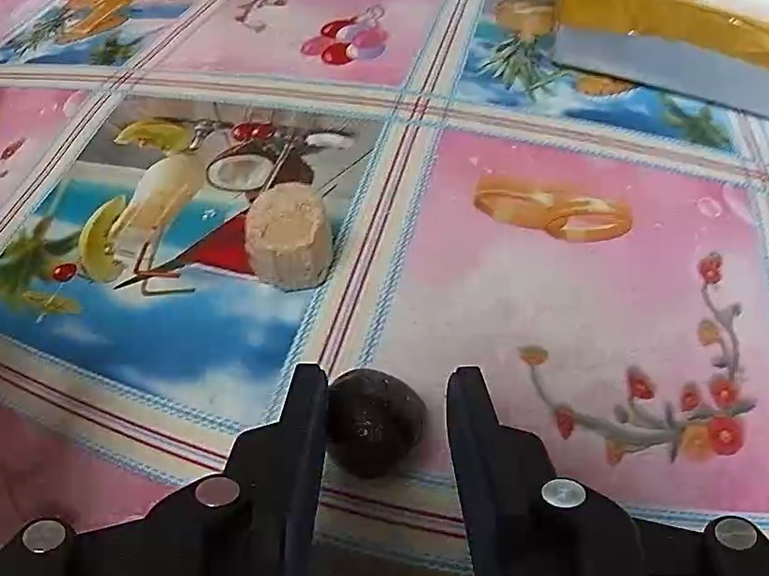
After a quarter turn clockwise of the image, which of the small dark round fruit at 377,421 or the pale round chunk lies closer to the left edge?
the small dark round fruit

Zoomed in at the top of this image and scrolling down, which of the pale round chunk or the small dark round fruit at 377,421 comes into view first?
the pale round chunk

